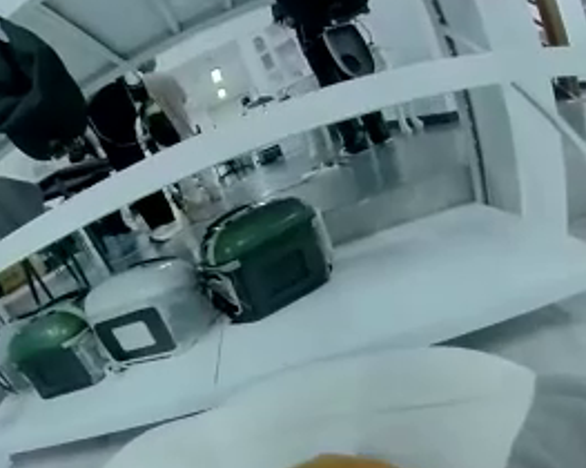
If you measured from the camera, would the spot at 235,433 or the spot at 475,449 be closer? The spot at 475,449.
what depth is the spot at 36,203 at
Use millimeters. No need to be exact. 1565 millimeters.
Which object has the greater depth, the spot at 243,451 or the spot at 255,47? The spot at 255,47.
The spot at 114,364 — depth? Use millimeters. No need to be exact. 826 millimeters.
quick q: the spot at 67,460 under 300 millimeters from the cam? No.
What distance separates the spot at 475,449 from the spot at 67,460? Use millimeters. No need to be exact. 1030 millimeters.
